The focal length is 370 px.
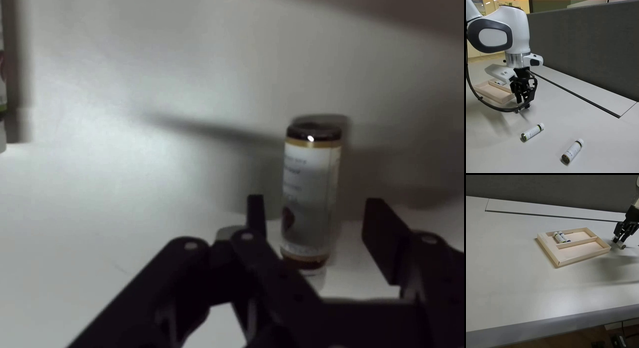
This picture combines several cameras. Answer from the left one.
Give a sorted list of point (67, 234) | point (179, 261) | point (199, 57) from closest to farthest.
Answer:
point (179, 261)
point (199, 57)
point (67, 234)

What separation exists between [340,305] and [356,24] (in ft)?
0.388

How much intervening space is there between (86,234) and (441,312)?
16.0cm

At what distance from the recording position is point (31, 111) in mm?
167

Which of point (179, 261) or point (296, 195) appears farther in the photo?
point (296, 195)

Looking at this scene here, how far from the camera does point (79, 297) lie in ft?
0.653

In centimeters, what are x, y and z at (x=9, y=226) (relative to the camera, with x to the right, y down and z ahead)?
(-10.8, 2.6, 18.5)

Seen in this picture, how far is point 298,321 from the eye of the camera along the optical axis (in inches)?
3.03

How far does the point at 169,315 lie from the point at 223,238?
0.290 feet

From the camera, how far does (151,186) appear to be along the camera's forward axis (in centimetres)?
17.9

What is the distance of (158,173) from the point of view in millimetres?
177

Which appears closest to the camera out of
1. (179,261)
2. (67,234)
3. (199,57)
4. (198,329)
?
(179,261)

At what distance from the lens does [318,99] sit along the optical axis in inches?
6.46

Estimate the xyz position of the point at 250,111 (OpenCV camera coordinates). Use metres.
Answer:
(0.009, -0.028, 0.166)

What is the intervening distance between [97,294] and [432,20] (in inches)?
8.21

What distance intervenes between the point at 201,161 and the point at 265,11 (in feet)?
0.233

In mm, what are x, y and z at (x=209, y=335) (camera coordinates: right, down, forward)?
(-12, 91, 208)

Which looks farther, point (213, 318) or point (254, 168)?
point (213, 318)

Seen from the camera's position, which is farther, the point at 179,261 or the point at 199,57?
the point at 199,57

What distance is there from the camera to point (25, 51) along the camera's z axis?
15.9 cm

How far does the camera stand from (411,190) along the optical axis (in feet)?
0.586

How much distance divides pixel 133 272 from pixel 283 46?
134mm

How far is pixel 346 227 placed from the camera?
0.186 metres
